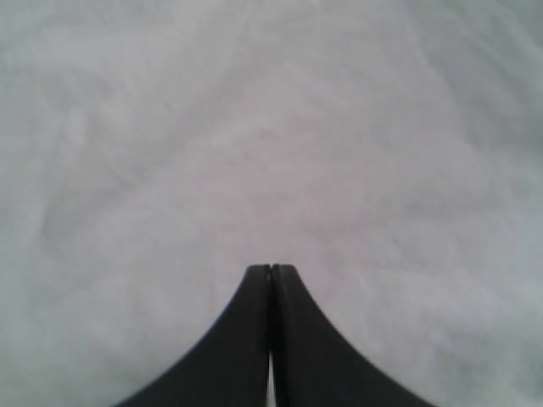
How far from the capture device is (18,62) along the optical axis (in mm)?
178

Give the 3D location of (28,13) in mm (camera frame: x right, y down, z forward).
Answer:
(-103, -73, 180)

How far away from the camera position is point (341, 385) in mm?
64

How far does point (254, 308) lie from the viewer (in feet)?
0.297

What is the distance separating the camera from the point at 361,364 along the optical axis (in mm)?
71

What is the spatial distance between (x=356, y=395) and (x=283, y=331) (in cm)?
2.4

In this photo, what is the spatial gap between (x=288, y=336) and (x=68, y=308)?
0.428 feet

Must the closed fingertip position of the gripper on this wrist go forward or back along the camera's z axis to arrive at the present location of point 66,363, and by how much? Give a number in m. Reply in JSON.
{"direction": "forward", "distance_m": 0.053}

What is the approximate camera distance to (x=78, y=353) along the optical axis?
17.3 cm

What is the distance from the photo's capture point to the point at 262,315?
88 millimetres

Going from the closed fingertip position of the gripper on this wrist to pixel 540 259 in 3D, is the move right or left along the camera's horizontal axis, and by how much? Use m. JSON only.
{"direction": "right", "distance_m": 0.097}

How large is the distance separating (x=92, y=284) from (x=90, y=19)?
0.370 ft

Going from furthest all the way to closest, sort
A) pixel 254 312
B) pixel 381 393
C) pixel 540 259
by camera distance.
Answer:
pixel 540 259 > pixel 254 312 > pixel 381 393

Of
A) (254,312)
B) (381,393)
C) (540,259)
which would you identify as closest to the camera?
(381,393)

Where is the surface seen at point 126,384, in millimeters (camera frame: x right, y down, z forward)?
(-57, 80, 168)

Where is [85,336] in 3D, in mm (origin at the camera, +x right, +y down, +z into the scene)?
(-76, 62, 173)

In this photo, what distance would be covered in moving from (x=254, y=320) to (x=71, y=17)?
160mm

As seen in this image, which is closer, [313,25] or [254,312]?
[254,312]

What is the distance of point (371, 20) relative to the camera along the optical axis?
0.172m

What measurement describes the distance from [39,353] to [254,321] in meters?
0.135

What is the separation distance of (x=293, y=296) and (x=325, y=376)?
3.0cm

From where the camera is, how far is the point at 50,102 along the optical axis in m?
0.178

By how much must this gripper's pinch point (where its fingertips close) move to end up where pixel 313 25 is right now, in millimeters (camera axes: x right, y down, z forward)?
(16, -98, 55)

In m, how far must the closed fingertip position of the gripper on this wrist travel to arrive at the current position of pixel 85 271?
0.096

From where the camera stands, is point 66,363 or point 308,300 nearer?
point 308,300

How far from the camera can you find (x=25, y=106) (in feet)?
0.581

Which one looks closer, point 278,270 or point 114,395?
point 278,270
